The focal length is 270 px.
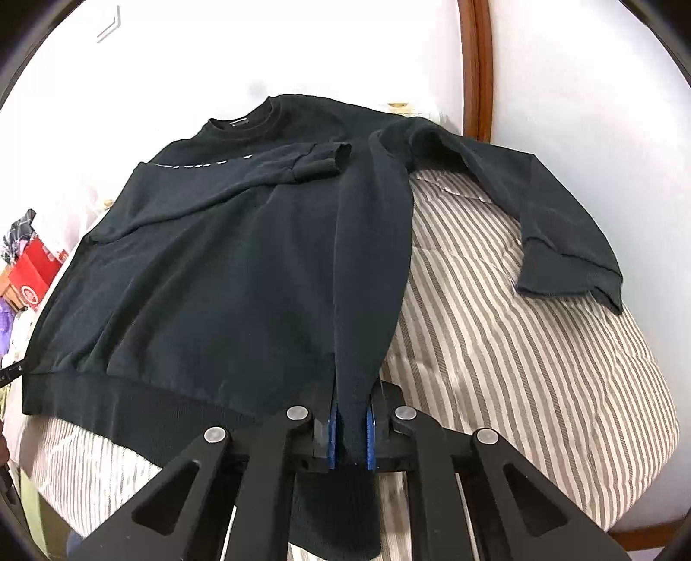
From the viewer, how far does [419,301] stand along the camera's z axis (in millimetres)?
152

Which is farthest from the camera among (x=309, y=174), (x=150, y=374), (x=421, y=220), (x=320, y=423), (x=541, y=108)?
(x=541, y=108)

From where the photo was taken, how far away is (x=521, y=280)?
0.504 ft

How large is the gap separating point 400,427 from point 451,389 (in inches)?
2.15

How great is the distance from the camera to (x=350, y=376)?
0.101 m

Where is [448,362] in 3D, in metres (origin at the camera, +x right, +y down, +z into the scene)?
(0.050, 0.037, 0.125)

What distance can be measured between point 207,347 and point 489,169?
0.968 ft

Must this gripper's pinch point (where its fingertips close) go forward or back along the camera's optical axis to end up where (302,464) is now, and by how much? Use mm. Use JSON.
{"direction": "back", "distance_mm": 65}

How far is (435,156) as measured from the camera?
0.909 ft

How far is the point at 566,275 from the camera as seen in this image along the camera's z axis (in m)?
0.145

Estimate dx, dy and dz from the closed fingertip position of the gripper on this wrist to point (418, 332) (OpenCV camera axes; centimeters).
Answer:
(3.6, -1.3, 0.9)

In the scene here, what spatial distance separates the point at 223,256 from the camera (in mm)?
176

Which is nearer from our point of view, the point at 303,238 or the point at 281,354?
the point at 281,354

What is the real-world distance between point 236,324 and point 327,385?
6.9 centimetres

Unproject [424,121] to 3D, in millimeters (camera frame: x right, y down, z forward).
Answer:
(87, -193, 253)

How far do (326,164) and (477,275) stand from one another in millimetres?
176

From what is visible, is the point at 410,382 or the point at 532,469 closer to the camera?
the point at 532,469

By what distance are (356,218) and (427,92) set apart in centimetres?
51.6

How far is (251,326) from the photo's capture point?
0.137 metres

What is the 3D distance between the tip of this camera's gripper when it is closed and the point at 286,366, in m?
0.032

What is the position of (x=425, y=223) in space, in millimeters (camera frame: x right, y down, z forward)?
(61, -53, 202)

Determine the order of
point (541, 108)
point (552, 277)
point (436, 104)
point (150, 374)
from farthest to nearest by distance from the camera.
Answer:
point (436, 104)
point (541, 108)
point (552, 277)
point (150, 374)

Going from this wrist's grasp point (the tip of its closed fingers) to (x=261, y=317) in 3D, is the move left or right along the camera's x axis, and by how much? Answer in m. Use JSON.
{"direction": "left", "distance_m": 0.049}

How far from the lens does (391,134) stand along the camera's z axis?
259mm

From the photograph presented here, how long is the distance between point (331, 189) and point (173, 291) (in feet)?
0.494

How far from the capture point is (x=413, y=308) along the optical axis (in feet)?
0.490

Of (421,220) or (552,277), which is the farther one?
(421,220)
